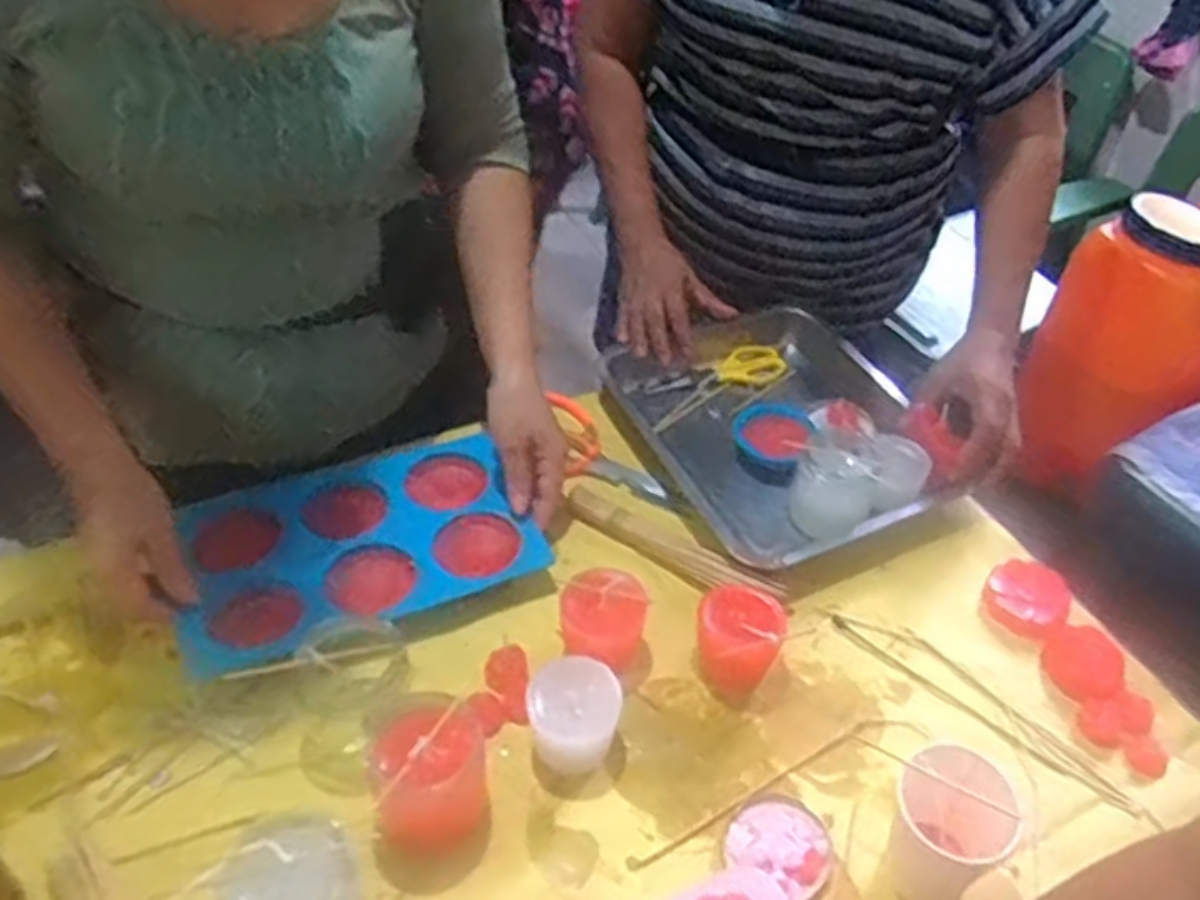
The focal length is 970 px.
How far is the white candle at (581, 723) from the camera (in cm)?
67.1
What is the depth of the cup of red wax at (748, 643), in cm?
72.4
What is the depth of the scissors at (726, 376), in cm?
98.6
